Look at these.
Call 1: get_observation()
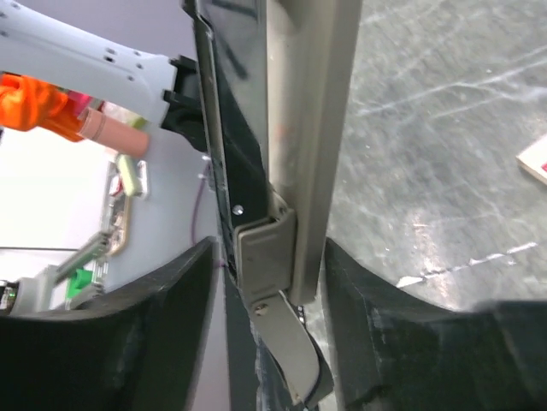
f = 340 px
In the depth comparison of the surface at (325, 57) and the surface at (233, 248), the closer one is the surface at (325, 57).
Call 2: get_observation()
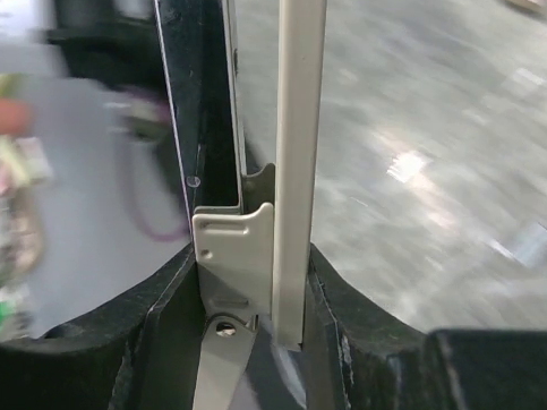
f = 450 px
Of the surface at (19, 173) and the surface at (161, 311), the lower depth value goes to the surface at (161, 311).
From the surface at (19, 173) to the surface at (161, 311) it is 28 inches.
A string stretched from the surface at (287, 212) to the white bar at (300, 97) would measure 1 inch.
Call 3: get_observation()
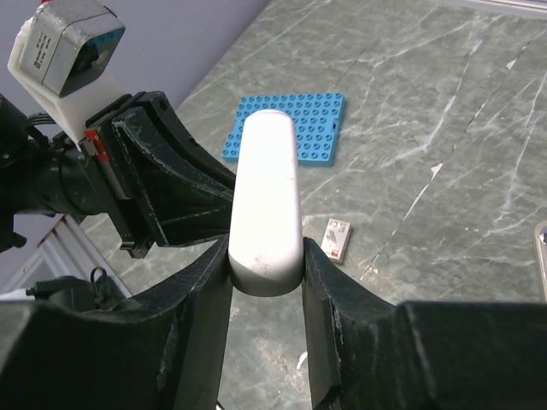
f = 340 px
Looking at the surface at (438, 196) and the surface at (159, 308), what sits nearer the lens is the surface at (159, 308).
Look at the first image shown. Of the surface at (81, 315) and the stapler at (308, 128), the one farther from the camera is the stapler at (308, 128).
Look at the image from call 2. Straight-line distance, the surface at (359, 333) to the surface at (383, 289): 11 inches.
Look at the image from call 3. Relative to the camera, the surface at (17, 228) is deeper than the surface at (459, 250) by 9 inches.
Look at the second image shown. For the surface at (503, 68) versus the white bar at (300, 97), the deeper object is the surface at (503, 68).
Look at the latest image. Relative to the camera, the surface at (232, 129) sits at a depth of 24 inches.
